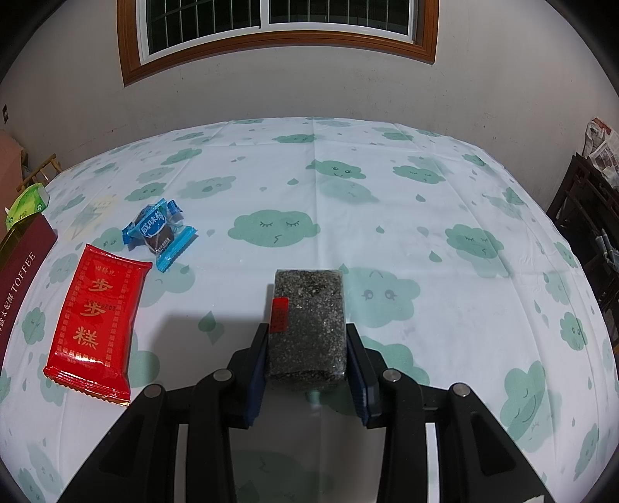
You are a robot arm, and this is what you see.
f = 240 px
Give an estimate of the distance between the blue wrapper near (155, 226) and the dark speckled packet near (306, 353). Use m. About 0.143 m
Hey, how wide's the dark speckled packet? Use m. About 0.033 m
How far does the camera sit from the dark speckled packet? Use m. About 0.095 m
